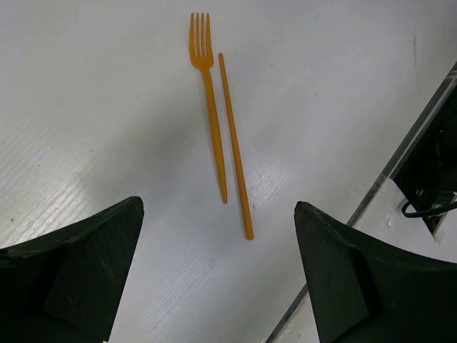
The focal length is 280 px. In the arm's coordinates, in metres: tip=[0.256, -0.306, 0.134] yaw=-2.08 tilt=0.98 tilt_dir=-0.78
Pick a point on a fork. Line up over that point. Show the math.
Fork: pixel (201, 50)
Where the gripper would land: (174, 197)
Offset right in the image ≈ 0.022 m
Offset up in the image ≈ 0.139 m
Image right, in the arm's axes = (cos(yaw), sin(yaw)) = (cos(-2.08), sin(-2.08)) = (-0.487, -0.873)
Image up, in the arm's axes = (-sin(yaw), cos(yaw)) = (0.873, -0.487)
Move = offset right × image right + offset up × image up = 0.022 × (-0.487, -0.873) + 0.139 × (0.873, -0.487) = (0.111, -0.087) m
New position = tip + move = (0.256, -0.306) + (0.111, -0.087) = (0.367, -0.393) m
Distance to move = √(0.111² + (-0.087)²) = 0.141 m
Lined up before moving (within 0.02 m)? 0.141 ≥ 0.02, so no
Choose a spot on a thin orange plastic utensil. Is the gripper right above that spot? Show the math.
Thin orange plastic utensil: pixel (237, 156)
Where the gripper would land: (174, 197)
Offset right in the image ≈ 0.061 m
Offset up in the image ≈ 0.040 m
Image right, in the arm's axes = (cos(yaw), sin(yaw)) = (cos(-2.08), sin(-2.08)) = (-0.487, -0.873)
Image up, in the arm's axes = (-sin(yaw), cos(yaw)) = (0.873, -0.487)
Move = offset right × image right + offset up × image up = 0.061 × (-0.487, -0.873) + 0.040 × (0.873, -0.487) = (0.005, -0.073) m
New position = tip + move = (0.256, -0.306) + (0.005, -0.073) = (0.261, -0.379) m
Distance to move = √(0.005² + (-0.073)²) = 0.073 m
Lined up (within 0.02 m)? 0.073 ≥ 0.02, so no
